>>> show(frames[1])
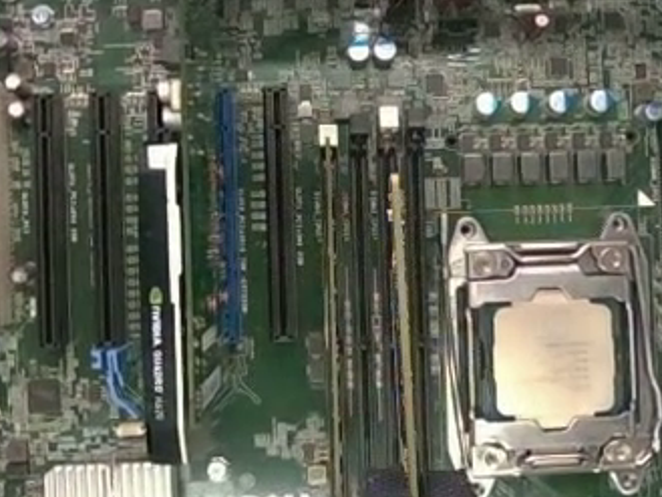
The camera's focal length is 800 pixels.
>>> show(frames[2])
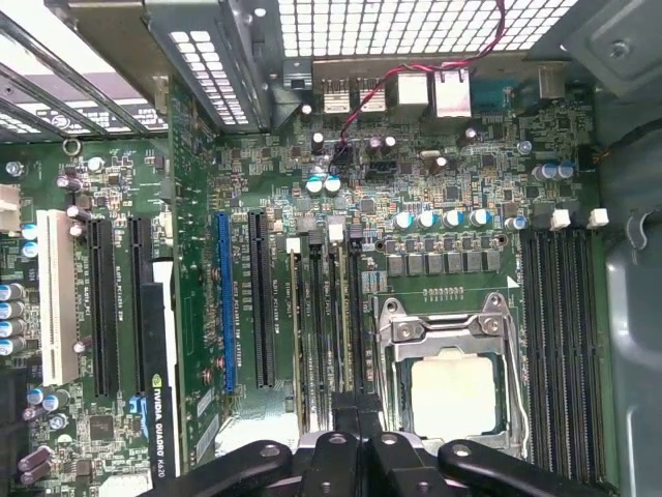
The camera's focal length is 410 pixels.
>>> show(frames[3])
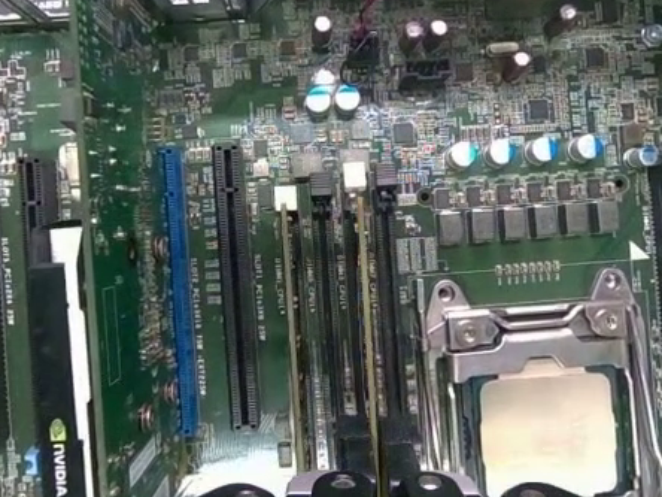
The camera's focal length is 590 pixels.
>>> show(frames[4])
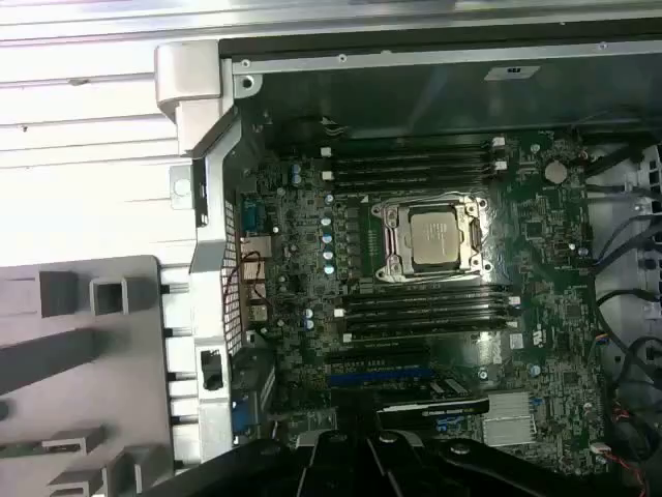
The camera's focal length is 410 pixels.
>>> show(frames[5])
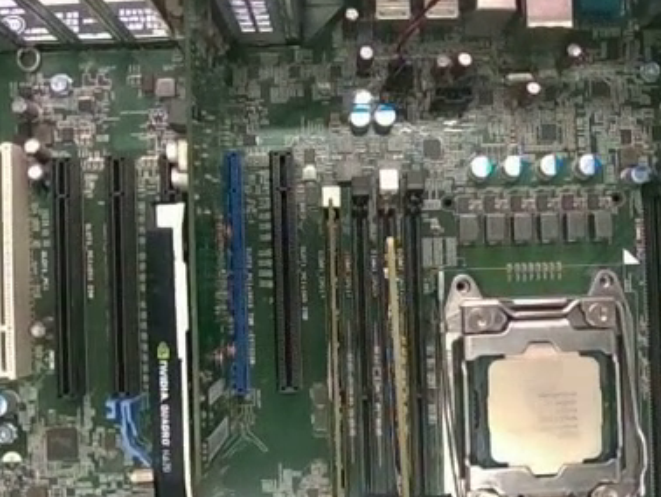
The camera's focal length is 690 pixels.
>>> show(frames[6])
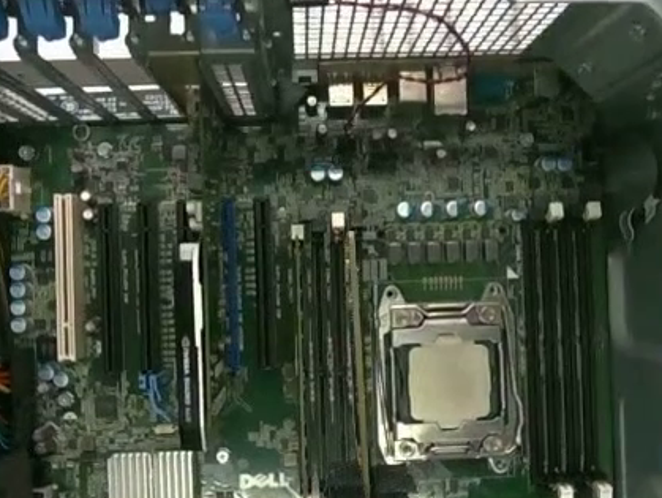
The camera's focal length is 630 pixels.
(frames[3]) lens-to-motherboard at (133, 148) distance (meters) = 0.15
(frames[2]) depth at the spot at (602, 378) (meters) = 0.22
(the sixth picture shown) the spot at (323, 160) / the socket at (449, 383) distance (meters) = 0.14
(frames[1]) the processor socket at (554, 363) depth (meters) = 0.28
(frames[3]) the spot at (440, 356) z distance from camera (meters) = 0.19
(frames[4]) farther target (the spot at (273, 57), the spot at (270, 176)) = spot at (270, 176)
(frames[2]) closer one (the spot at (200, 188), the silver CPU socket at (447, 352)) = spot at (200, 188)
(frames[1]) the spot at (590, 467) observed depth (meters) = 0.29
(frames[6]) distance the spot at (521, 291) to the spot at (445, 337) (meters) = 0.05
